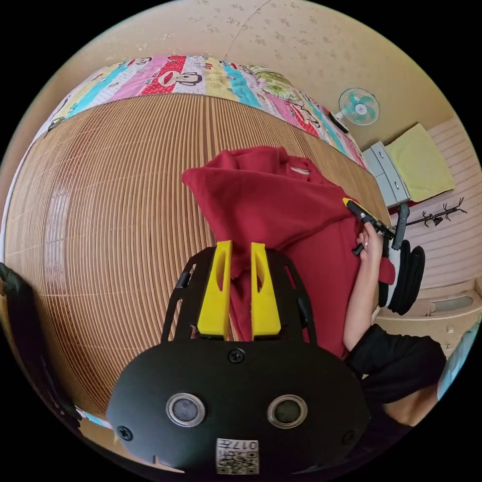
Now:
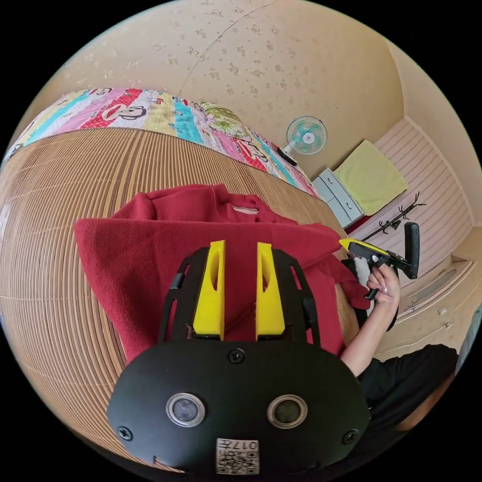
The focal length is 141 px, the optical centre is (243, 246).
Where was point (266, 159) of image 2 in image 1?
[318, 124]
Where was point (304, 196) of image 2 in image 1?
[352, 165]
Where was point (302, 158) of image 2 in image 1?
[353, 127]
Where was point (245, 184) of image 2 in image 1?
[301, 147]
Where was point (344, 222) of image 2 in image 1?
[389, 201]
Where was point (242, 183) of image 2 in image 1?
[298, 146]
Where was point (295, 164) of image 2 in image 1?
[346, 131]
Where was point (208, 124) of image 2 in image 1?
[260, 87]
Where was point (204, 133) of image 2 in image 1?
[259, 97]
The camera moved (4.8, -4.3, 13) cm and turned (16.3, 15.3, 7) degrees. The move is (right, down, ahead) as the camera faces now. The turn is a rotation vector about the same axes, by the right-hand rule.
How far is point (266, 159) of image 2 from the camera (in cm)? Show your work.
Match in image 1: (318, 124)
Lens distortion: too large to triangulate
Depth ~ 96.9 cm
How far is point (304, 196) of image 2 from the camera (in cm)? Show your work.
Match in image 1: (352, 165)
Lens distortion: too large to triangulate
Depth ~ 104.9 cm
